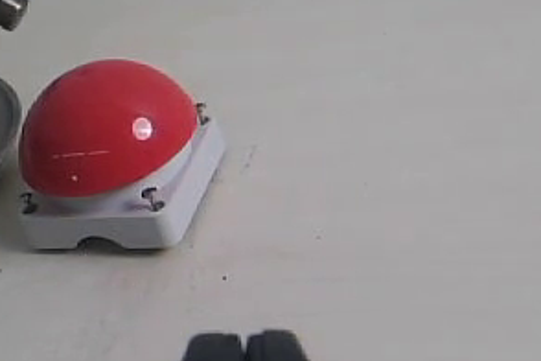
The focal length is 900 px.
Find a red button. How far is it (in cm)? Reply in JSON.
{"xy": [113, 118], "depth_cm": 43.6}
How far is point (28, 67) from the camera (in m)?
0.647
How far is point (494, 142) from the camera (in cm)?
44.9
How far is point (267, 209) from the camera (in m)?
0.452
